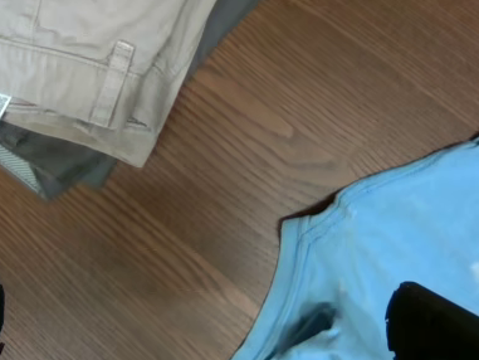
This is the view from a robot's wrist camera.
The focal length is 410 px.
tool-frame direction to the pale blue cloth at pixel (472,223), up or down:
down
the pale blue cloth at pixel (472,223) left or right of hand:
right
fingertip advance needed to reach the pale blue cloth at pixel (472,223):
0.183 m
